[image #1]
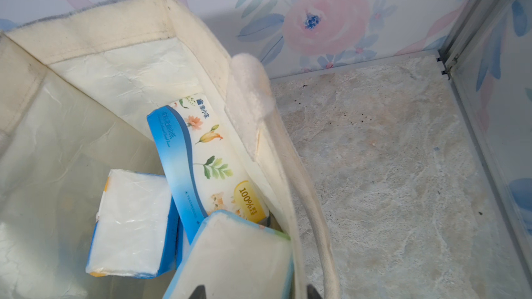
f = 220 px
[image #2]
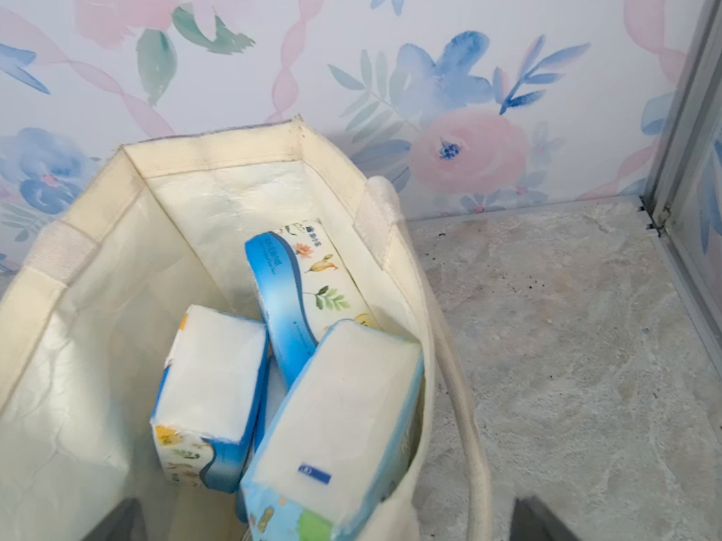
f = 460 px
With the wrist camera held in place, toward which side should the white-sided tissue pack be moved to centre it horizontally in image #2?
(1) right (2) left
1
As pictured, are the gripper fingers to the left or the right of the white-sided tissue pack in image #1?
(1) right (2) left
1
